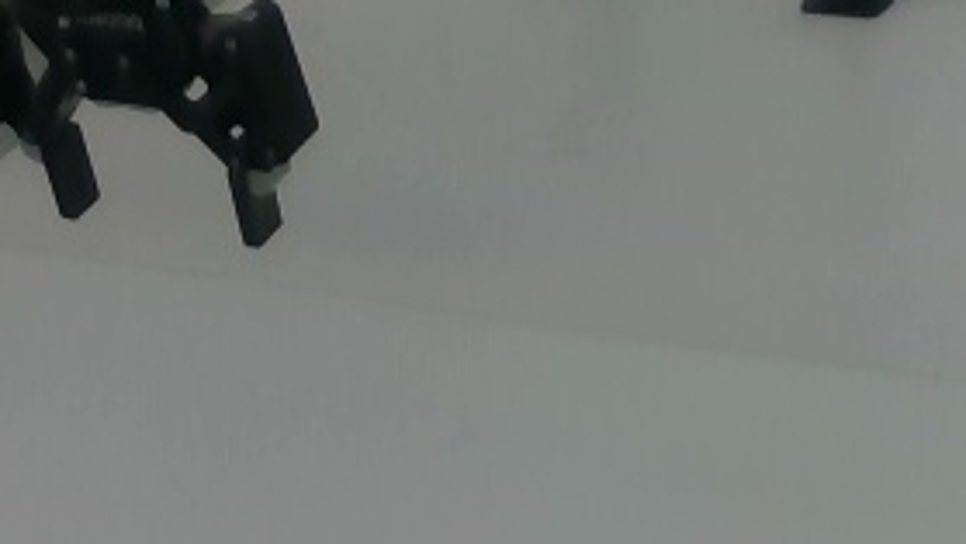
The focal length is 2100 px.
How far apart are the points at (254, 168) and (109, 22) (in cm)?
8.0
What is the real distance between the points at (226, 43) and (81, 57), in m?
0.069
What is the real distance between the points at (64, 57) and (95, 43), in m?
0.014
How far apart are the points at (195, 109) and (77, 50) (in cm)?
5.2
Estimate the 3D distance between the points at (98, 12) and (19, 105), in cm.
10.4
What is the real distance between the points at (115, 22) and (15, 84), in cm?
9.1
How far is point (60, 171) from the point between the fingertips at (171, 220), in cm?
5.1
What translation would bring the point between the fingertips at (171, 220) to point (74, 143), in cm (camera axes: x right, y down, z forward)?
-4.2, -3.3, 0.2
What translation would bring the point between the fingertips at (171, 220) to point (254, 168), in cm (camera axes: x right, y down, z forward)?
4.2, -1.6, -4.8
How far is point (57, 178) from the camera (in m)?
0.893
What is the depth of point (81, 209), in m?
0.910
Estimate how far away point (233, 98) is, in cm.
84.8
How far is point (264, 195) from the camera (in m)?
0.856
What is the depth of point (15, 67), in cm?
88.8
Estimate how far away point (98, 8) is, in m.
0.795
